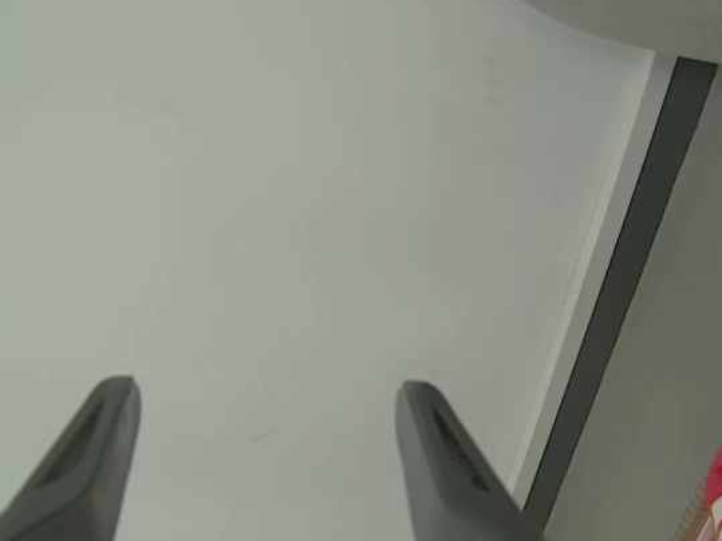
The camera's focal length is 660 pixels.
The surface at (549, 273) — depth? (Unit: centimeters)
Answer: 66.9 centimeters
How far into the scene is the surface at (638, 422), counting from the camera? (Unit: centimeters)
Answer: 70.1 centimeters
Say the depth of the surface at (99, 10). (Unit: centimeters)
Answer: 49.2 centimeters
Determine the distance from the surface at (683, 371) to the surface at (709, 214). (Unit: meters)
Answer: 0.146 meters
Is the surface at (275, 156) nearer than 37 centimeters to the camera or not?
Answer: no
